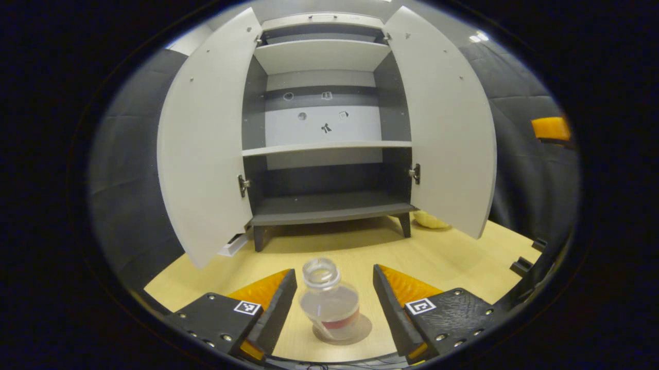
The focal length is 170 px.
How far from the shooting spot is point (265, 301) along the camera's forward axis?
77mm

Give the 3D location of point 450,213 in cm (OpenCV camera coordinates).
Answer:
(25.6, 6.3, 27.6)

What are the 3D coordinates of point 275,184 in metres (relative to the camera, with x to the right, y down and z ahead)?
(-0.221, -0.015, 0.641)

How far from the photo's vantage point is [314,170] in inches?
25.44

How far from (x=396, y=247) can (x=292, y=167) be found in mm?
502

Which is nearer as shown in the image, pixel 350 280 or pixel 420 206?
pixel 350 280

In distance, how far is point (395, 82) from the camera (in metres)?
0.427

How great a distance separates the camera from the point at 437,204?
0.322 metres

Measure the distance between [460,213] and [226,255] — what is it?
0.636 meters

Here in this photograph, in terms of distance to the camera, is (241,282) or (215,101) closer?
(215,101)

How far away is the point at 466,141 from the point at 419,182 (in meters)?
0.200

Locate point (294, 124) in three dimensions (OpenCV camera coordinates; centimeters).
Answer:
(-15.1, -30.7, 64.3)

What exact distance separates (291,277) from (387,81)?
2.323 ft

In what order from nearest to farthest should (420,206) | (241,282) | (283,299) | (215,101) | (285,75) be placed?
(283,299) < (215,101) < (241,282) < (420,206) < (285,75)

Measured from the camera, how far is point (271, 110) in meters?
0.609

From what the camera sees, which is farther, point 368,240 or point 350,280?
point 368,240

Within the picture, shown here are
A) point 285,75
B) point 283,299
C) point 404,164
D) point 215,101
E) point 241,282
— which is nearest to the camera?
point 283,299

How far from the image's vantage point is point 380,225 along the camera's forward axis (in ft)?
1.895

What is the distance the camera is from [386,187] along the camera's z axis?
24.45 inches

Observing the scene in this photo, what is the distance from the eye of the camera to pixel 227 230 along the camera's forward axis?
0.952 ft

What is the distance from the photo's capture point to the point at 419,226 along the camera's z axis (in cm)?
53.2

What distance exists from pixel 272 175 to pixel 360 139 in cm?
41.9

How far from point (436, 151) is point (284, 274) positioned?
15.04 inches
